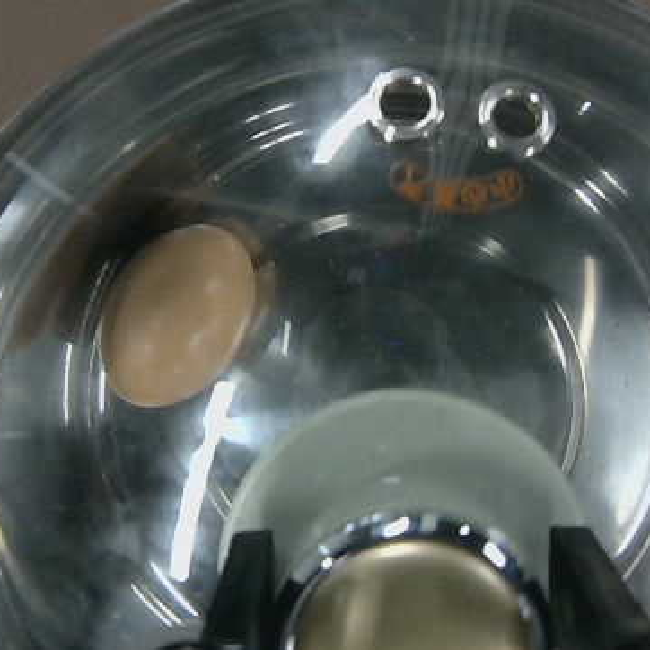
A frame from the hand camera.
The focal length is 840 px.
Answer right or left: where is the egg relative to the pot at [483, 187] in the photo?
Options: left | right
left
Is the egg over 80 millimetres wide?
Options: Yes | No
No
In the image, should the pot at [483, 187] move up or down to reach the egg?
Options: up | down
down
